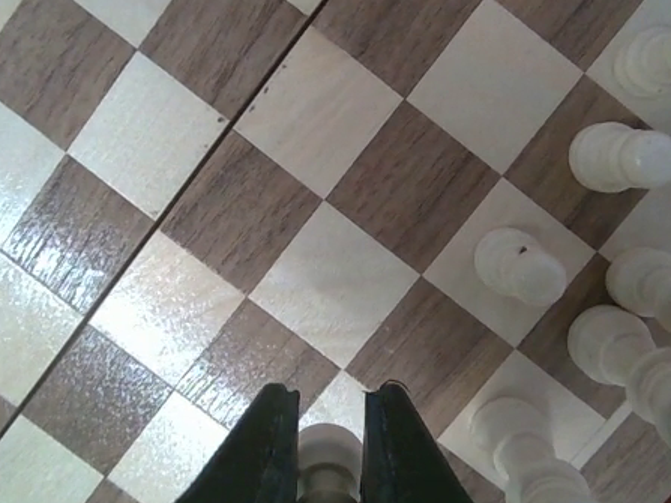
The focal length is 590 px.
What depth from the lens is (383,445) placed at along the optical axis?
73 millimetres

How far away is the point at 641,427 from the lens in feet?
0.491

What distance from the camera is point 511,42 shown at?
0.440 ft

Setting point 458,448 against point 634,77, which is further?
point 458,448

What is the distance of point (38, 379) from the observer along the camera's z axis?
0.151 metres

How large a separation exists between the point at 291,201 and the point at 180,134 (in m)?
0.031

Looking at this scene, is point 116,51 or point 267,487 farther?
point 116,51

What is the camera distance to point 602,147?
12.5 centimetres

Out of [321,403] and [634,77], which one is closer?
[634,77]

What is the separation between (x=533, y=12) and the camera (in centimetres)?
13.3

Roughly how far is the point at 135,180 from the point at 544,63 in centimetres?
10.1

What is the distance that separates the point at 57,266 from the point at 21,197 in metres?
0.019

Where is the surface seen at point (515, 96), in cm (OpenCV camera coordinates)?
(4.2, -3.6, 13.6)

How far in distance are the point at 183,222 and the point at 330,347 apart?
4.7 centimetres

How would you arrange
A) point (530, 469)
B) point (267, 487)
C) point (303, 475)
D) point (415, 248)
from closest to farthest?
1. point (267, 487)
2. point (303, 475)
3. point (530, 469)
4. point (415, 248)

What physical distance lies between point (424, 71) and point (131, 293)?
0.293ft

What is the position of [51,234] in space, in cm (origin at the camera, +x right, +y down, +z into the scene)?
(-7.0, -0.4, 14.5)

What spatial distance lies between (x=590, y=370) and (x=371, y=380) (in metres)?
0.051

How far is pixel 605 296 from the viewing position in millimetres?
144

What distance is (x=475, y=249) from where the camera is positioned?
0.143 m

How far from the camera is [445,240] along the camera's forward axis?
143mm

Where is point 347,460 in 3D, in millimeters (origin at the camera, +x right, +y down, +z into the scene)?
(2, 35, 102)

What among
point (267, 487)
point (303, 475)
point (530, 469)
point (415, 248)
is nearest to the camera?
point (267, 487)
